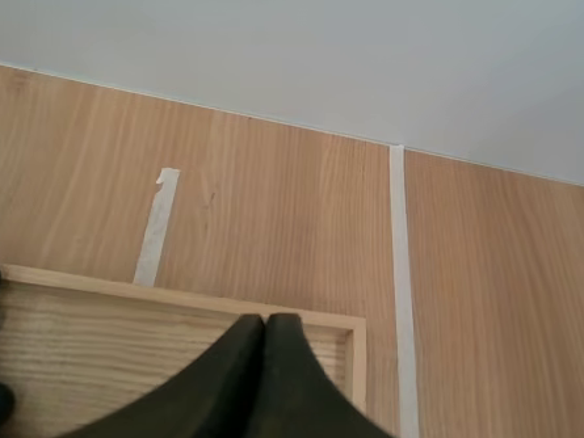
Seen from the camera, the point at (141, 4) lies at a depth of 304 mm.
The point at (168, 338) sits 286 mm from the camera.
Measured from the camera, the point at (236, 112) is 382 mm away.
